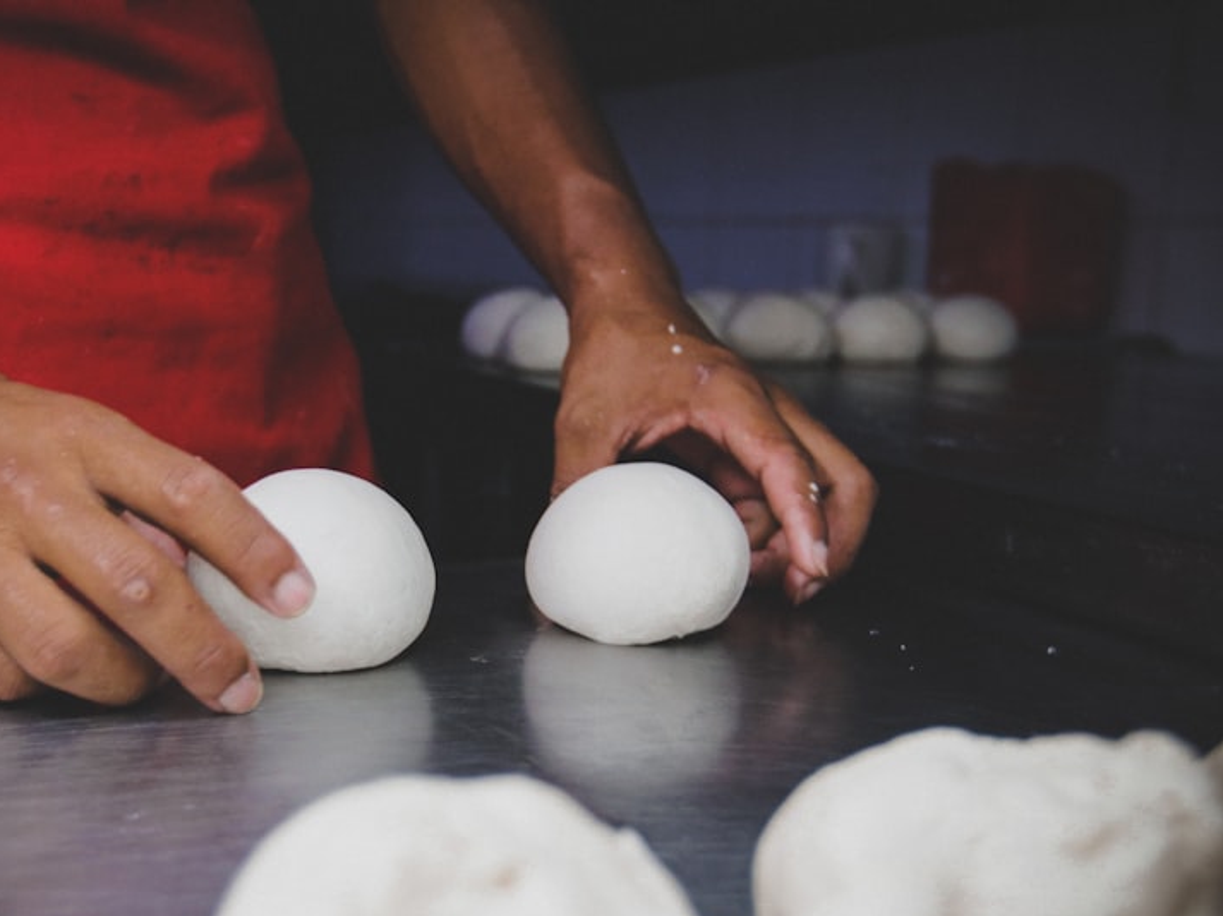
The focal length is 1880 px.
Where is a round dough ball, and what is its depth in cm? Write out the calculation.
Position in the image: (342, 572)
Opposite edges: (237, 635), (412, 522)
Span in pixels = √((412 - 237)² + (635 - 522)²) = 208 px
True span ≈ 7.0 cm
Depth = focal length × true span / span in pixels = 1880 × 7.0 / 208 = 63.3 cm
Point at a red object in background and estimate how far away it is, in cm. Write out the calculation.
Position in the image: (1028, 241)
Opposite edges: (932, 203), (1115, 275)
Span in pixels = √((1115 - 932)² + (275 - 203)²) = 197 px
True span ≈ 16.2 cm
Depth = focal length × true span / span in pixels = 1880 × 16.2 / 197 = 154.6 cm
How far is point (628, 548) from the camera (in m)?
0.659
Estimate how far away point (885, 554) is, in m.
0.815
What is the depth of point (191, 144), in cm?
75.1
